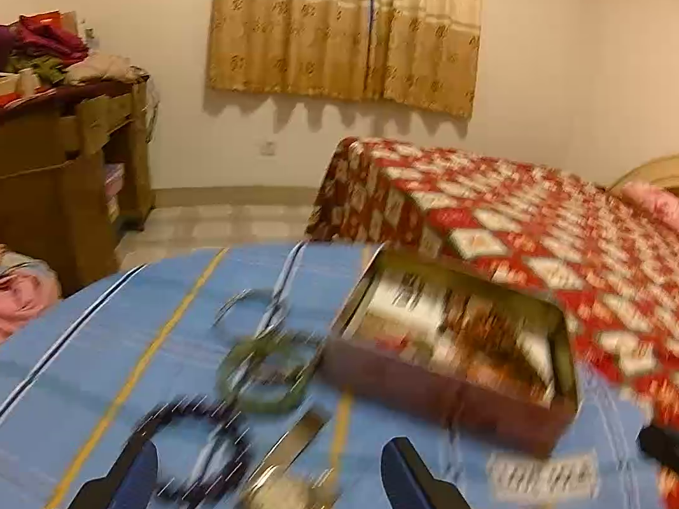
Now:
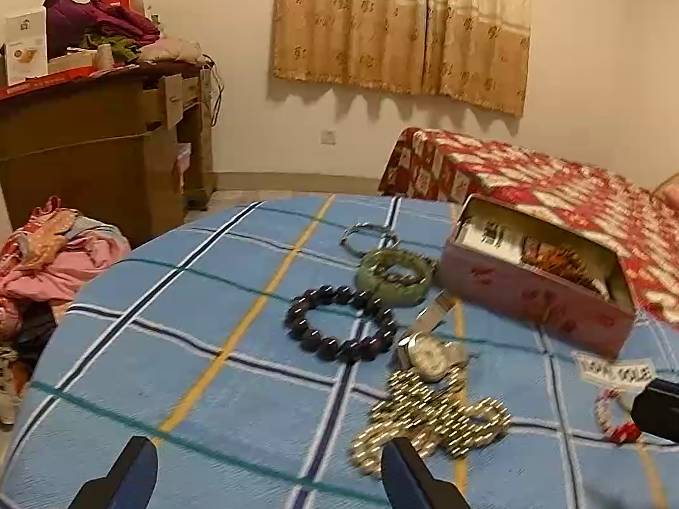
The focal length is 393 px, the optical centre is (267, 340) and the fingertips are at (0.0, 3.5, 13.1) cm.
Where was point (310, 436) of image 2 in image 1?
out of view
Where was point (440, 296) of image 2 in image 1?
[314, 407]
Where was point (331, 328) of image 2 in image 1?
[173, 462]
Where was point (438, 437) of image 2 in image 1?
out of view
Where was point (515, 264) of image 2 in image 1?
[428, 341]
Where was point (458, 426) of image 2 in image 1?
out of view
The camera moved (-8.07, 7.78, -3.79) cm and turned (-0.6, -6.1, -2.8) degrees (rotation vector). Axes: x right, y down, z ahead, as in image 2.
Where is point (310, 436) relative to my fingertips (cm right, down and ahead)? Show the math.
Match in image 1: out of view, so can't triangulate
Depth by eye ~ 20.2 cm
Right of the camera = (x - centre x) * depth / focal length = (310 - 267) * 20.2 / 393 = 2.2 cm
Down from the camera = (y - centre y) * depth / focal length = (436 - 340) * 20.2 / 393 = 4.9 cm
From the fingertips = (right, down, depth) - fingertips = (2.2, 4.9, 20.2) - (0.0, 3.5, 13.1) = (2.2, 1.4, 7.1) cm
Would closing now pinch that exact spot? no
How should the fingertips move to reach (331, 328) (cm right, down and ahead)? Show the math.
Match in image 1: (173, 462)
Lens distortion: small
Corrected for the turn = (173, 462) rotated by (0.6, 6.1, 2.8) degrees = (211, 451)
Parallax in y = 451 - 328 = 123 px
Pixels from centre = 451 - 340 = 111 px
Depth = (focal length * move down - pixels from centre * move ahead) / parallax = (393 * 7.78 - 111 * (-3.79)) / 123 = (3057.54 - (-420.69)) / 123 = 3478.23 / 123 = 28.3 cm
Right of the camera = (x - centre x) * depth / focal length = (331 - 267) * 28.3 / 393 = 4.6 cm
Down from the camera = (y - centre y) * depth / focal length = (328 - 340) * 28.3 / 393 = -0.9 cm
From the fingertips = (right, down, depth) - fingertips = (4.6, -0.9, 28.3) - (0.0, 3.5, 13.1) = (4.6, -4.4, 15.2) cm
Would closing now pinch that exact spot? no
